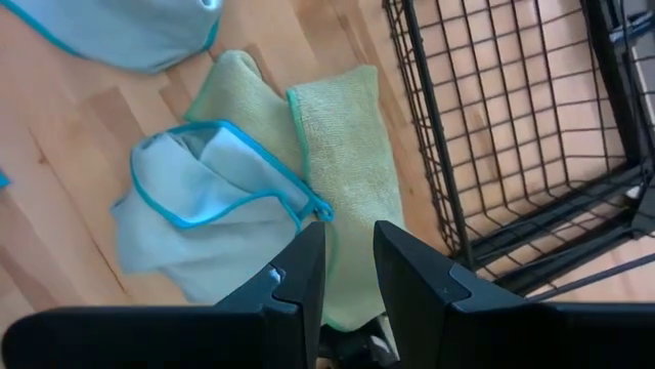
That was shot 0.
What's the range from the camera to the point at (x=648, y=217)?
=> 365 mm.
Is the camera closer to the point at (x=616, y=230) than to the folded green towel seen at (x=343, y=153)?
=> No.
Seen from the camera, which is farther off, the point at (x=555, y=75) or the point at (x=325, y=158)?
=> the point at (x=555, y=75)
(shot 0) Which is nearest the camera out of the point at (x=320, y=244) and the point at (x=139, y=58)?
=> The point at (x=320, y=244) is closer to the camera.
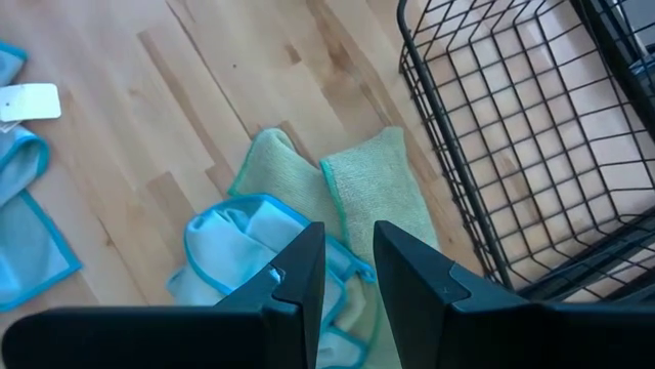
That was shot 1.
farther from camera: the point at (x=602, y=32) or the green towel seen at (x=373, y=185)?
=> It's the point at (x=602, y=32).
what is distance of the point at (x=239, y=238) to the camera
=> 284 mm from the camera.
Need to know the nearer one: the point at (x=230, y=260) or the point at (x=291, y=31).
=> The point at (x=230, y=260) sits closer.
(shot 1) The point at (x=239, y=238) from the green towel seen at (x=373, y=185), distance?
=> Around 124 mm, point to point.
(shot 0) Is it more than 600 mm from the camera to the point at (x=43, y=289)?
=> No.
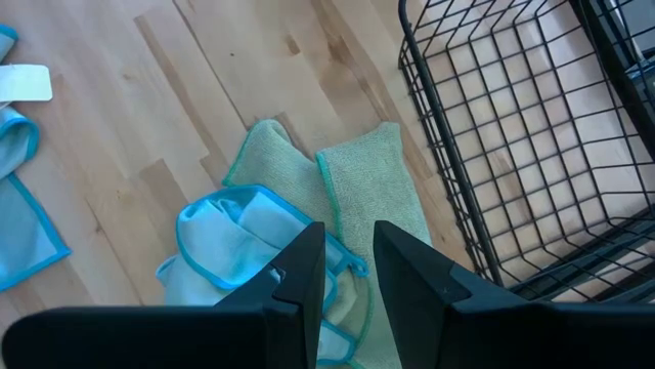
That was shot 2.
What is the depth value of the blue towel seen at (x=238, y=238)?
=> Roughly 285 mm from the viewpoint.
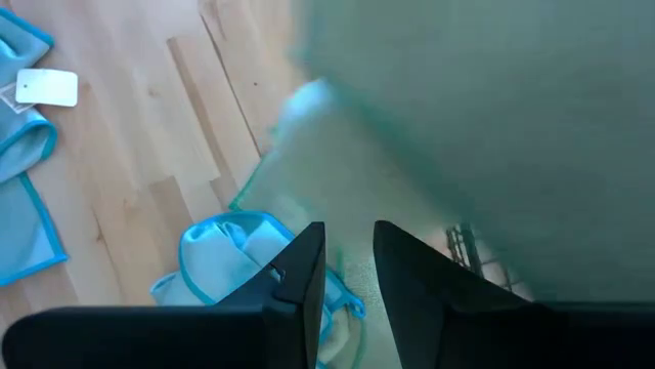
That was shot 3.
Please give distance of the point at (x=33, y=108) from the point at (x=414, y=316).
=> approx 413 mm
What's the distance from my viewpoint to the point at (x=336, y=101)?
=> About 351 mm from the camera.
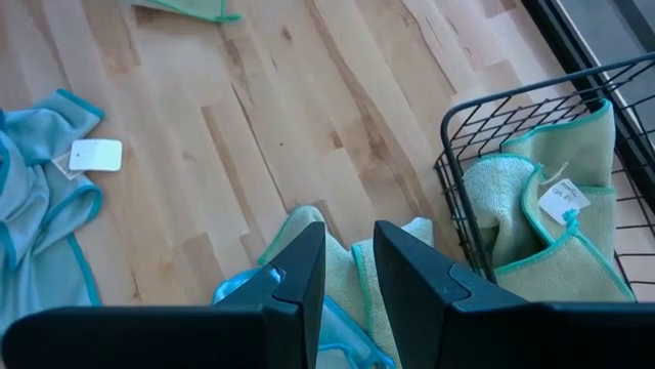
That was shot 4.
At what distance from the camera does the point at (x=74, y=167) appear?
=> Estimated at 356 mm.
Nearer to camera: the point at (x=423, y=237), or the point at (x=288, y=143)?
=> The point at (x=423, y=237) is in front.
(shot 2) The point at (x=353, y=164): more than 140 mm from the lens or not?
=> Yes.
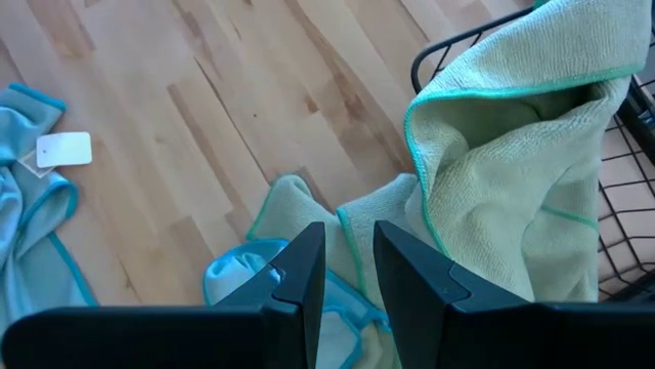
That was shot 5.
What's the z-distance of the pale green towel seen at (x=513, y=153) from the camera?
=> The camera is 211 mm from the pale green towel seen at (x=513, y=153).
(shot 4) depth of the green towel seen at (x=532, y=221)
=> Around 285 mm.
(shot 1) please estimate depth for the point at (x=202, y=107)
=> I'd say 338 mm.
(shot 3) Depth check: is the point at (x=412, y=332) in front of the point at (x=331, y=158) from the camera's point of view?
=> Yes.
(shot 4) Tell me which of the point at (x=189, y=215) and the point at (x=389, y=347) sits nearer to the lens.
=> That would be the point at (x=389, y=347).
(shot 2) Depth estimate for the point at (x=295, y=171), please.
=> I'd say 300 mm.
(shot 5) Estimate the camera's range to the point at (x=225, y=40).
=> Somewhere near 367 mm.
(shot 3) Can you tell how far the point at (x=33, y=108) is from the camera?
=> I'd estimate 327 mm.
